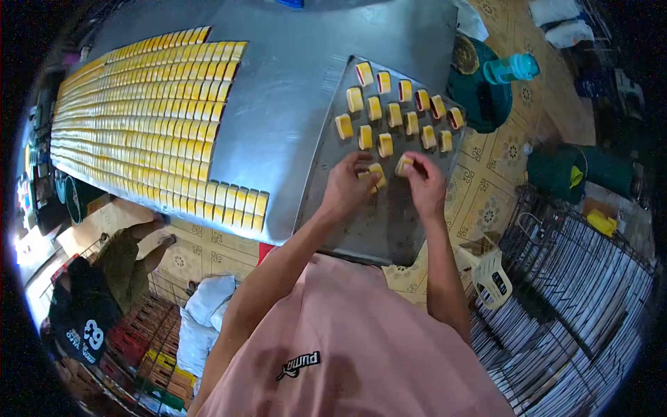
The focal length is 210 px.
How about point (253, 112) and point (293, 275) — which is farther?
point (253, 112)

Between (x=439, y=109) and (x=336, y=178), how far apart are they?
0.286 meters

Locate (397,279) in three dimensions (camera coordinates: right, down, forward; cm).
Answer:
(42.8, 53.5, 153.7)

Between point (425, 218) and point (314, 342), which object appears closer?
point (314, 342)

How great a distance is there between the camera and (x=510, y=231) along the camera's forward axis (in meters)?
1.417

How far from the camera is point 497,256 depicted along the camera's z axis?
123.1 centimetres

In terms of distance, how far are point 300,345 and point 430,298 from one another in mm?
268

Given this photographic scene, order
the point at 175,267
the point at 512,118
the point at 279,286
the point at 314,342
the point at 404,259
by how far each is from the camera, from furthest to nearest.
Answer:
the point at 175,267
the point at 512,118
the point at 404,259
the point at 279,286
the point at 314,342

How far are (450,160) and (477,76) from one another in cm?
56.4

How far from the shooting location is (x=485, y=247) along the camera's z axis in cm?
149.1

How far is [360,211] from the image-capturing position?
0.495m

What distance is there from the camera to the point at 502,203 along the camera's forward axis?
4.437 ft

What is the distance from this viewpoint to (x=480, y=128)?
0.738 meters

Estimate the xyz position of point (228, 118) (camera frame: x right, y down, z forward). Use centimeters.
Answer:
(-25.6, -20.5, 40.3)

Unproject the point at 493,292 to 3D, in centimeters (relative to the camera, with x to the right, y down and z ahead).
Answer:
(114.2, 62.5, 121.9)

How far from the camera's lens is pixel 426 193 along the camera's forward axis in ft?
1.242

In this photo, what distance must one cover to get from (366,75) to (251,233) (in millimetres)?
439

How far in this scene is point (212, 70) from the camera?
13.42 inches

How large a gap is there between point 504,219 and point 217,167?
1907mm

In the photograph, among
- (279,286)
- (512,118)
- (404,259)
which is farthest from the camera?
(512,118)

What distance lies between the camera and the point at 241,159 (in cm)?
43.6

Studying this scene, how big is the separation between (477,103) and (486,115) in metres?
0.069
